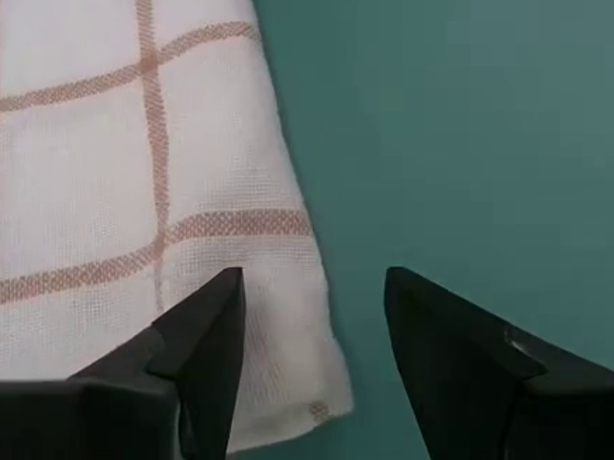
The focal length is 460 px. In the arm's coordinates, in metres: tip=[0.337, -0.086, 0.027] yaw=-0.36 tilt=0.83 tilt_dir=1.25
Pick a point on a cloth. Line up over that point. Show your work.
Cloth: pixel (57, 170)
Spot straight below the gripper: (313, 299)
Gap right in the picture ≈ -0.075 m
Gap up in the picture ≈ 0.041 m
Picture right, in the arm's axes = (cos(yaw), sin(yaw)) = (cos(-0.36), sin(-0.36)) = (0.936, -0.352)
Picture up, in the arm's axes = (-sin(yaw), cos(yaw)) = (0.352, 0.936)
Move = gap right × picture right + gap up × picture up = -0.075 × (0.936, -0.352) + 0.041 × (0.352, 0.936) = (-0.056, 0.065) m
Target = tip + move = (0.337, -0.086) + (-0.056, 0.065) = (0.281, -0.021) m
Length of the move = √((-0.056)² + 0.065²) = 0.086 m
Lined up already (within 0.02 m)? 0.086 ≥ 0.02, so no
